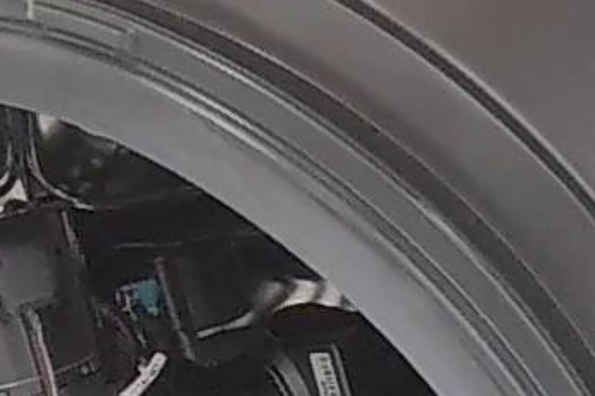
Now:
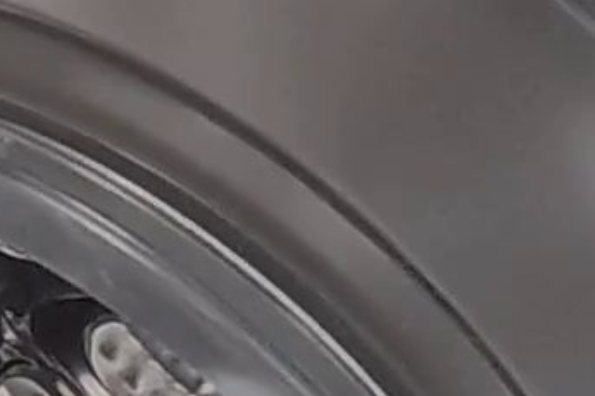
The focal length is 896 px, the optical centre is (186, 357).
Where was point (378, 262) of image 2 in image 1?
[515, 155]
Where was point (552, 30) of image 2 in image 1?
out of view
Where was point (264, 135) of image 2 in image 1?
[400, 22]
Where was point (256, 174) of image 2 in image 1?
[389, 64]
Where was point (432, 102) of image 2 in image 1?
out of view
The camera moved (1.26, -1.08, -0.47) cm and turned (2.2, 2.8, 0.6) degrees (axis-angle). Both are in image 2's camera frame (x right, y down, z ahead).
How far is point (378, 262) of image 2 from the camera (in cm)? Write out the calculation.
In image 1: (515, 155)
Lens distortion: too large to triangulate
Estimated depth ~ 13.2 cm
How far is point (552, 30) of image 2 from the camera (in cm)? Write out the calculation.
In image 1: out of view, so can't triangulate
Estimated depth ~ 9.8 cm
